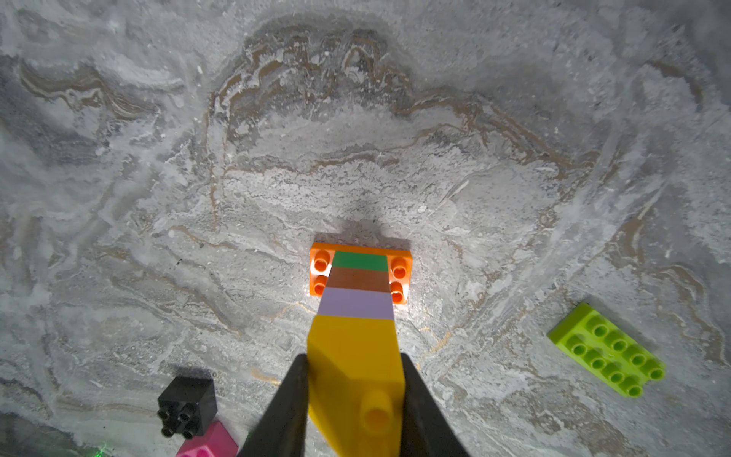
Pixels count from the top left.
What's the distance to point (454, 210) from the camera position? Use a full sentence. In this image, the depth of point (454, 210) is roughly 15.7 cm.
What distance is there between point (511, 380) and point (528, 407)? Use a full sentence. The real-world distance between point (511, 380) and point (528, 407) is approximately 2.7 cm.
how far point (118, 251) from point (283, 304)
Use a full sentence. From point (118, 251) to point (283, 304) it is 11.8 cm.
Estimate the distance between the camera and point (283, 304). Use a full sentence. In this image, the depth of point (283, 304) is roughly 18.0 cm.
Say how far point (454, 210) is from point (582, 316). Use a full sentence. Point (454, 210) and point (582, 316) are 10.4 cm apart.
Distance of point (118, 251) from the lens? Use a full sentence. Point (118, 251) sits 17.7 cm from the camera.
So how far away from us is point (135, 308) in this picture? Use a full sentence. The distance between the lens and point (135, 308) is 18.8 cm.
